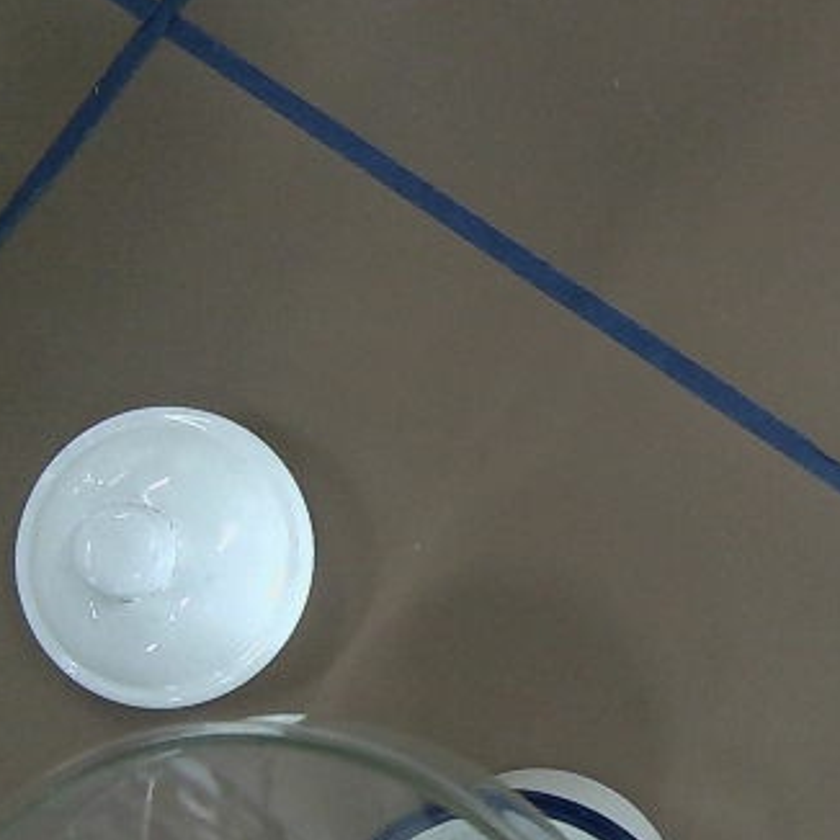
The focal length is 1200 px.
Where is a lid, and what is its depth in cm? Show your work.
Pixel: (168, 534)
Edge pixels: (164, 408), (164, 707)
Span in pixels = 707 - 408 = 299 px
Physical span ~ 10.6 cm
Distance = focal length * physical span / span in pixels = 1200 * 10.6 / 299 = 42.5 cm
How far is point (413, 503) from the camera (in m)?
0.436
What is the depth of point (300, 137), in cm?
45.0
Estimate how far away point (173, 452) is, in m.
0.426
